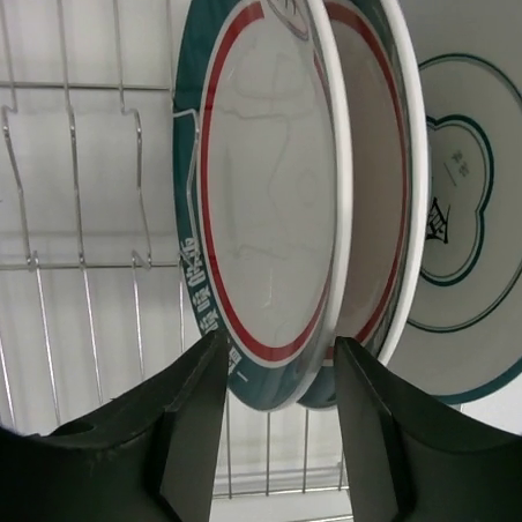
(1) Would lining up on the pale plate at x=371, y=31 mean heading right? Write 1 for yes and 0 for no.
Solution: 1
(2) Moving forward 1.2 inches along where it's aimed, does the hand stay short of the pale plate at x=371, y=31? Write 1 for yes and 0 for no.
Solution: 1
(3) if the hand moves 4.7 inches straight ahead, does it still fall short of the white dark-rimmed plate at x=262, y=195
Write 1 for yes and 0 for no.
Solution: 0
